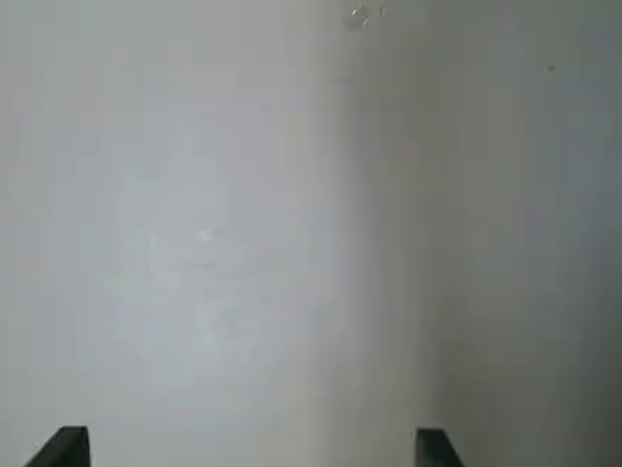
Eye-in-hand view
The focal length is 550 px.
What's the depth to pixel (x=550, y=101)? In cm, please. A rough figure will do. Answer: 51 centimeters
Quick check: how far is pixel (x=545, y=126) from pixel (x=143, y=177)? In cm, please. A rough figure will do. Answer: 37 centimeters
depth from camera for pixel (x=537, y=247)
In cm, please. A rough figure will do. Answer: 54 centimeters
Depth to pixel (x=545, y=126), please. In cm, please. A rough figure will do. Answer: 51 centimeters
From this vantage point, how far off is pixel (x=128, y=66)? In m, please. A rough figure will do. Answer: 0.49 meters
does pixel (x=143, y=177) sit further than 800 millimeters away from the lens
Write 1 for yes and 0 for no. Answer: 0
